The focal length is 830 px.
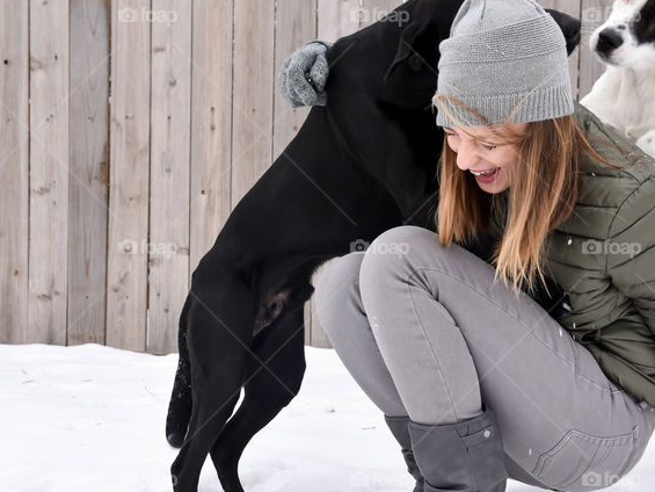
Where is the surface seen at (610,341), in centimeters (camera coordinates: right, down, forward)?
(62, 21, 179)

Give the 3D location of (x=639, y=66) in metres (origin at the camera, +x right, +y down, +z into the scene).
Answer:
(0.87, -0.50, 2.32)

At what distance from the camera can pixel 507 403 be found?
1.73 metres

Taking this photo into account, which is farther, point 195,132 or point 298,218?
point 195,132

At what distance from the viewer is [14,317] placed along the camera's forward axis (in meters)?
4.31

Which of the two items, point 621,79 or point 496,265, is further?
point 621,79

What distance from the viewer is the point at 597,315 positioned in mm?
1757

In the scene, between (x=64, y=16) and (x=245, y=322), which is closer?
(x=245, y=322)

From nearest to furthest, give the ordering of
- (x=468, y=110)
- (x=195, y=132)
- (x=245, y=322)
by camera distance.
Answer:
1. (x=468, y=110)
2. (x=245, y=322)
3. (x=195, y=132)

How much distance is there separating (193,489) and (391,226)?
2.74 ft

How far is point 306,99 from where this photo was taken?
2163 millimetres

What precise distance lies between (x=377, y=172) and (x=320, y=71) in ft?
1.01

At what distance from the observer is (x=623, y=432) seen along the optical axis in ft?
5.77

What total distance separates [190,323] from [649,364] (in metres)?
1.12

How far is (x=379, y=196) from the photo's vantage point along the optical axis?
2.17 metres

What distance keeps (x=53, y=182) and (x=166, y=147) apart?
60 cm

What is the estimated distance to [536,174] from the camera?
1.60 m

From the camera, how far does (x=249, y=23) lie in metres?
4.09

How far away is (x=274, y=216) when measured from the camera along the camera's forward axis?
2.19m

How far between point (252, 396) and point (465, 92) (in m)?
1.10

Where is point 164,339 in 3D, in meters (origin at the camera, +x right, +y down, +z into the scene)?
(-0.83, 0.48, 4.26)

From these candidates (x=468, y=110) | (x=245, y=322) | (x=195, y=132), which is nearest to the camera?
(x=468, y=110)

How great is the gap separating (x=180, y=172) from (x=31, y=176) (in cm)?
76
